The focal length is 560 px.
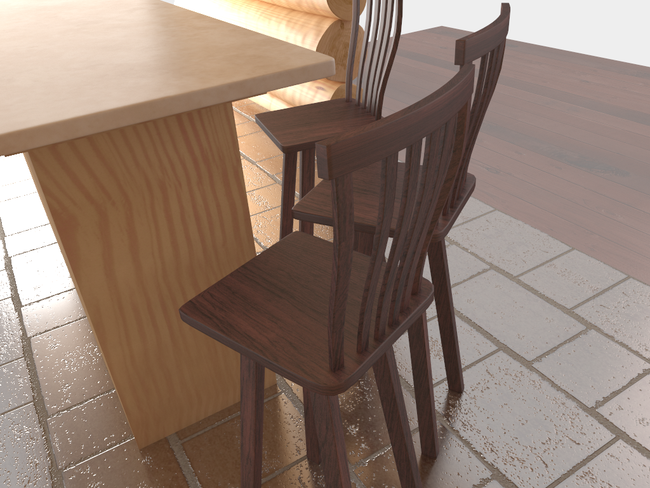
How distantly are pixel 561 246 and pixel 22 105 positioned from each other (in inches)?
97.5

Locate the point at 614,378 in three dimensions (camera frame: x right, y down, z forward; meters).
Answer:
(1.06, 0.49, 2.07)

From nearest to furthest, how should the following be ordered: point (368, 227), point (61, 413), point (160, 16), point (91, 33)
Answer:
point (368, 227), point (91, 33), point (160, 16), point (61, 413)

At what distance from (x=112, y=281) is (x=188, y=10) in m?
1.04

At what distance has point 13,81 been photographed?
1.33 metres

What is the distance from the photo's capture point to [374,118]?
2.11 metres

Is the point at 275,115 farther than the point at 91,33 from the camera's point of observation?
Yes

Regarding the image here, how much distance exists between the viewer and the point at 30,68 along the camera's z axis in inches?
56.2

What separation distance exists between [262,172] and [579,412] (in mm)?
2532

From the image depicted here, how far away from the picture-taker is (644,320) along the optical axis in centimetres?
232

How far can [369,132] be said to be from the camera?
729 millimetres

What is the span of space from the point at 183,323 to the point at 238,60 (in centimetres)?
87

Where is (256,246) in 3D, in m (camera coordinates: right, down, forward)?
(-0.37, 0.01, 3.03)

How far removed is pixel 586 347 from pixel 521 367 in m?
0.29

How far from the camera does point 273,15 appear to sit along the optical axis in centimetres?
417

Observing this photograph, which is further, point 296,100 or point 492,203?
point 296,100

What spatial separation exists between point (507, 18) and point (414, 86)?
4108 mm

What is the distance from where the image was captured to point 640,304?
2405 millimetres

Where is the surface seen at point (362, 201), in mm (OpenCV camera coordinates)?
(103, -118, 1555)

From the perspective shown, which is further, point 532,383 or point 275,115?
point 275,115

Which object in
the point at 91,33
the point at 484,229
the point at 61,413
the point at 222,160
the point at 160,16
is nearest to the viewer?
the point at 222,160

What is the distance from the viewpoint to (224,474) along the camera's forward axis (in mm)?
1835

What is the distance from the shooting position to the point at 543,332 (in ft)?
7.54
